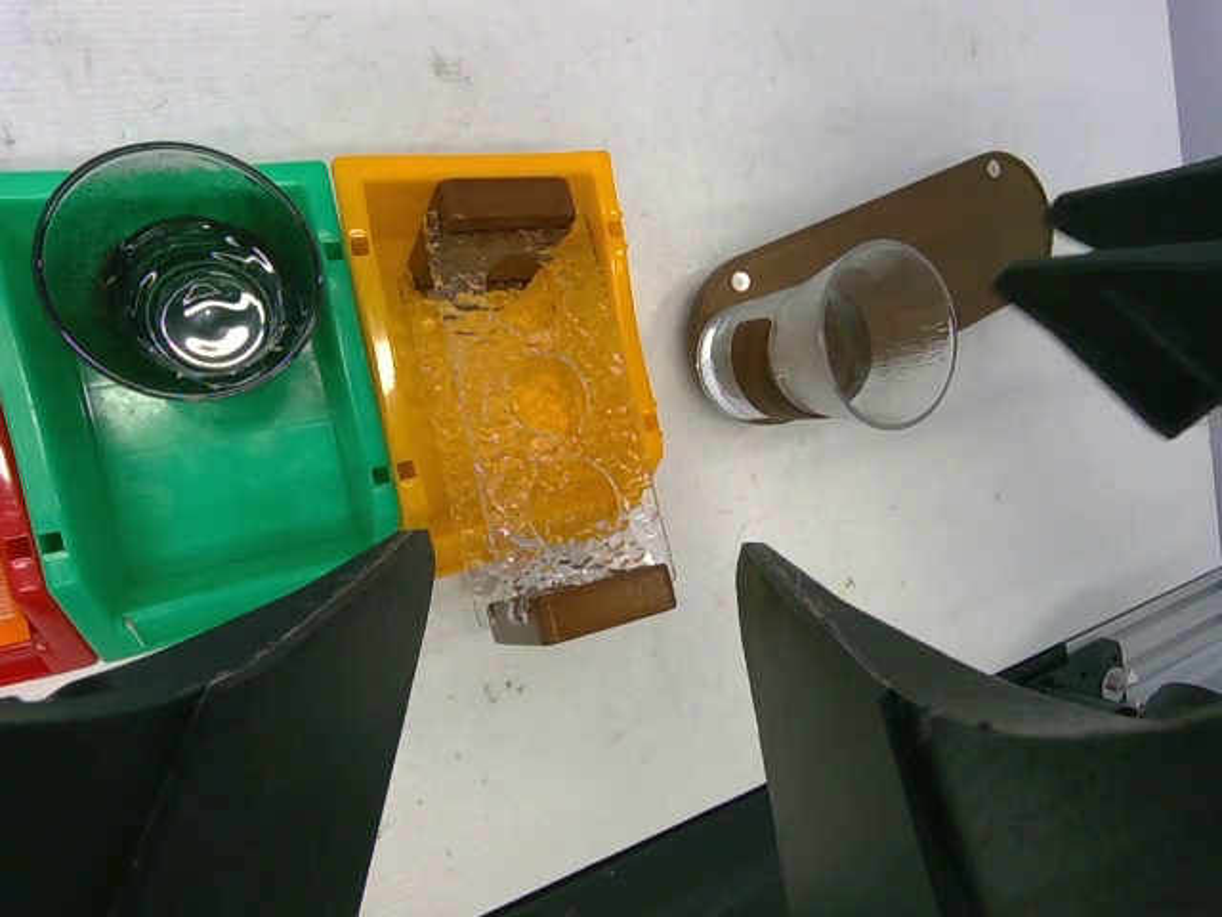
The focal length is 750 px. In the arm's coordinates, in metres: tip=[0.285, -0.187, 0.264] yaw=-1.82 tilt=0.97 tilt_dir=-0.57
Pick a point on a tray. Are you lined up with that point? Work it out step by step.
Tray: at (180, 514)
Where the gripper would land, going straight down: (422, 512)
Gap right in the image ≈ -0.093 m
Gap up in the image ≈ -0.004 m
Image right, in the arm's axes = (cos(yaw), sin(yaw)) = (cos(-1.82), sin(-1.82)) = (-0.247, -0.969)
Image up, in the arm's axes = (-sin(yaw), cos(yaw)) = (0.969, -0.247)
Move = gap right × image right + gap up × image up = -0.093 × (-0.247, -0.969) + (-0.004) × (0.969, -0.247) = (0.019, 0.091) m
Target = tip + move = (0.285, -0.187) + (0.019, 0.091) = (0.304, -0.096) m
Distance to move = √(0.019² + 0.091²) = 0.093 m
Lined up (within 0.02 m)? 0.093 ≥ 0.02, so no
